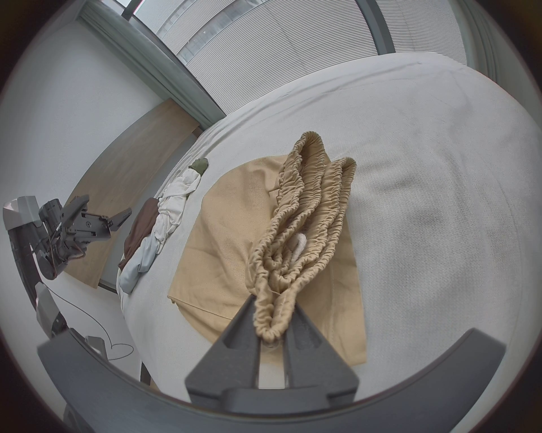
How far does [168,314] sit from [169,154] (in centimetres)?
114.1

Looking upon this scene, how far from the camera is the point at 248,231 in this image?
14.3 cm

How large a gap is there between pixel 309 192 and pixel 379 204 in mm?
82

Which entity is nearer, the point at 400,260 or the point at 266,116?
the point at 400,260

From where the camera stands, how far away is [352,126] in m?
0.20

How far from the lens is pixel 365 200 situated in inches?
5.31

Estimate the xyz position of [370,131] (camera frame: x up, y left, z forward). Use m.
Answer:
(0.131, -0.152, 0.176)

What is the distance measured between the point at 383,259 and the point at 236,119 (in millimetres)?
875

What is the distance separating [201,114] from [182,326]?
4.858ft

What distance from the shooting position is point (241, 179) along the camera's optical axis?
0.644 ft

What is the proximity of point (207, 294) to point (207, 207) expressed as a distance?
0.12m

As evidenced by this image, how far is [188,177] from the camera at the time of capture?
435 mm

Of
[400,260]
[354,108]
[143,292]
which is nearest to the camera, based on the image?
[400,260]

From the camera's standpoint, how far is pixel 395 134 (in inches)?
5.86

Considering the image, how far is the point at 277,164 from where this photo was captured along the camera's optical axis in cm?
17.1

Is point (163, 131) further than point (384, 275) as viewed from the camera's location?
Yes

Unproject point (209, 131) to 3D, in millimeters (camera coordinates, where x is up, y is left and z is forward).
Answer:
(675, 479, 993)

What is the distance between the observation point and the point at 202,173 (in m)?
0.47

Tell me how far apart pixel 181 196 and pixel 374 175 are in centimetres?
47.5

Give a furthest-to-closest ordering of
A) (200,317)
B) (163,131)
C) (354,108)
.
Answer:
(163,131) → (354,108) → (200,317)

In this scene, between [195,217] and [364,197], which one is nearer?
[364,197]

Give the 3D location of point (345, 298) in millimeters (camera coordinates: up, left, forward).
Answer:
(-64, -60, 100)

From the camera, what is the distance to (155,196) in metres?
0.75
